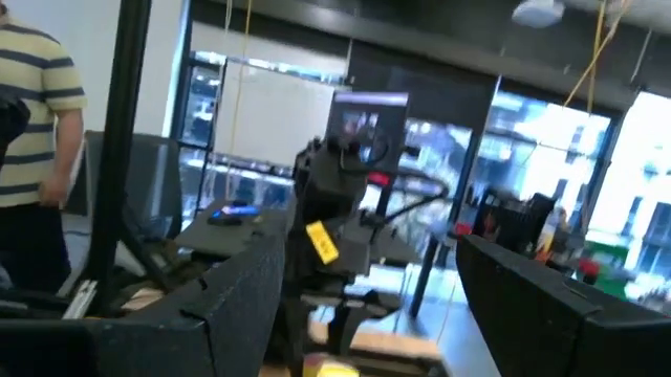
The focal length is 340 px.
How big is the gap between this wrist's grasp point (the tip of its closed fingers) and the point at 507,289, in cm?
4.2

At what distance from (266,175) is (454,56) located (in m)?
2.163

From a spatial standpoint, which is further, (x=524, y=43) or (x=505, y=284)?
(x=524, y=43)

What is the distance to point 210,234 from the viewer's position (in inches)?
44.72

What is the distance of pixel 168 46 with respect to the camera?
2975 millimetres

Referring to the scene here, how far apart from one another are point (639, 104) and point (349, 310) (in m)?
4.547

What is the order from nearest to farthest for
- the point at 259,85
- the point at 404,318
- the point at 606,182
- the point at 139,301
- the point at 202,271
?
the point at 139,301
the point at 202,271
the point at 404,318
the point at 259,85
the point at 606,182

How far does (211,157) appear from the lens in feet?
10.699

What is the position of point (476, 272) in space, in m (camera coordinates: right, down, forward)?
(0.036, 0.023, 0.092)

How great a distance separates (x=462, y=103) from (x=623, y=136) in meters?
1.809

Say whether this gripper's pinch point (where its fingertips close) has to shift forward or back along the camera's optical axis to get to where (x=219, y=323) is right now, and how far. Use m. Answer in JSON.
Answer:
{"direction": "back", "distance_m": 0.045}

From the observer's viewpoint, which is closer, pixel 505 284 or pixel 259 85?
pixel 505 284

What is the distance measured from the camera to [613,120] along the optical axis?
3559 millimetres

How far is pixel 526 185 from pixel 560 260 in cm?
146.2

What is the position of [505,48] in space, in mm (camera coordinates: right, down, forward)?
(1609, -1377, 3313)

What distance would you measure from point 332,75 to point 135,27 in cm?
282.7

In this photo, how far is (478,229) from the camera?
89.98 inches

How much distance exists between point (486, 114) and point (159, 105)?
3159mm

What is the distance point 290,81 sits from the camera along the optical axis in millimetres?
3193

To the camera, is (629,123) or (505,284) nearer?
(505,284)

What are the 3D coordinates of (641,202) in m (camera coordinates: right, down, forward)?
(3.292, 0.153, 3.700)

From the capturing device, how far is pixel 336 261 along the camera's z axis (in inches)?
12.92

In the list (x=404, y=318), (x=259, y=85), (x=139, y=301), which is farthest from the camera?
(x=259, y=85)

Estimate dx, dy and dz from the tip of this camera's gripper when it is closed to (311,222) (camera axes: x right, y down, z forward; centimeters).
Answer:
(-4.3, 1.8, 26.2)

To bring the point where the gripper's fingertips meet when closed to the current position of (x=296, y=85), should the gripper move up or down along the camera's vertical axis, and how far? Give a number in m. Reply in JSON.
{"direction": "up", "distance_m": 0.995}

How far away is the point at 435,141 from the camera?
3.522m

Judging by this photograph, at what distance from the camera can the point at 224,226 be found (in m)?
1.226
